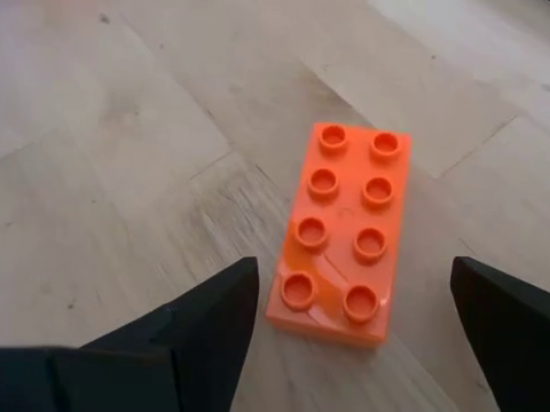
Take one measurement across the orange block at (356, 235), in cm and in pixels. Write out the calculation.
Real span ≈ 3.0 cm
Edge pixels: (289, 225), (398, 242)
Span in pixels = sqrt((398 - 289)^2 + (242 - 225)^2) = 110 px
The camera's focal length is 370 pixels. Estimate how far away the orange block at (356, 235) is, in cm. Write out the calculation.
Depth = focal length * real span / span in pixels = 370 * 3.0 / 110 = 10.1 cm
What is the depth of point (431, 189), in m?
0.127
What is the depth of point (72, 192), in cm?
13.2
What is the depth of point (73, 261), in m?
0.120
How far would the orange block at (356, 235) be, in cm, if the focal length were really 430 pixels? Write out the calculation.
Depth = focal length * real span / span in pixels = 430 * 3.0 / 110 = 11.7 cm
